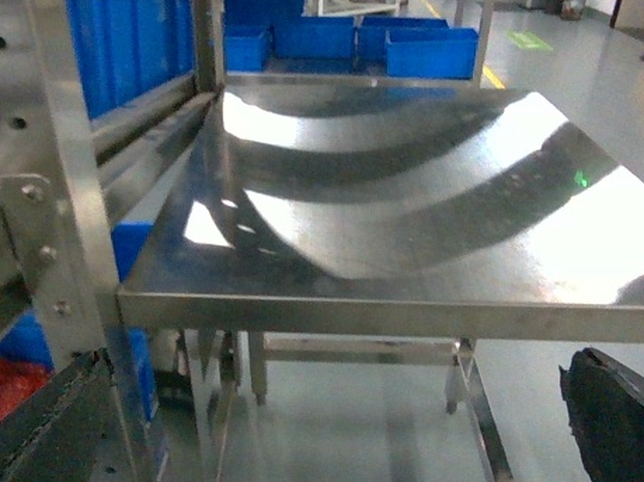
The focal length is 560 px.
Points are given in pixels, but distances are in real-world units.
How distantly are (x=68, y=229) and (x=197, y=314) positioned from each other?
13.1cm

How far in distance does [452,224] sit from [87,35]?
1.595ft

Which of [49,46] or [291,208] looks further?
[291,208]

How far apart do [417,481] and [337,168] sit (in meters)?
0.823

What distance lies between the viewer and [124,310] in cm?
46.2

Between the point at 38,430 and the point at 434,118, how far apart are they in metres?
0.853

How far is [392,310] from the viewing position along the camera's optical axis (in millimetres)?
465

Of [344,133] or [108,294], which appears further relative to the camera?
[344,133]

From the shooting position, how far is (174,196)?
0.617m

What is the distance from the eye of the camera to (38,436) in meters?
0.072

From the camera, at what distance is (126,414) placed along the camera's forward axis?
1.625 ft

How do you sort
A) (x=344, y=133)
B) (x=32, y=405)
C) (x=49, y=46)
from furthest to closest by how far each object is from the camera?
1. (x=344, y=133)
2. (x=49, y=46)
3. (x=32, y=405)

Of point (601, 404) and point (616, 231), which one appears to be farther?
point (616, 231)

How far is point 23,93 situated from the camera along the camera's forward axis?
0.328 metres

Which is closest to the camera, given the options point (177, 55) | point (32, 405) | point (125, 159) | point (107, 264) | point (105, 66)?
point (32, 405)

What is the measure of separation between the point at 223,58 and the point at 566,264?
69.8 centimetres

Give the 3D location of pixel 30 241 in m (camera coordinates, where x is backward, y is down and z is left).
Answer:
(-0.381, 0.001, 0.205)

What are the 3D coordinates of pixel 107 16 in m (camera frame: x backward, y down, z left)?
(-0.688, -0.284, 0.270)

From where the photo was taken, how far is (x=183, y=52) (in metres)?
1.003

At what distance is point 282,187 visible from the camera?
2.129 ft

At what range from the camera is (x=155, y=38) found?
86.3cm

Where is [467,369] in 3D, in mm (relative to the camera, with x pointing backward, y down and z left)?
(-1242, 278, -312)

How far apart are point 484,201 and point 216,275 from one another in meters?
0.313
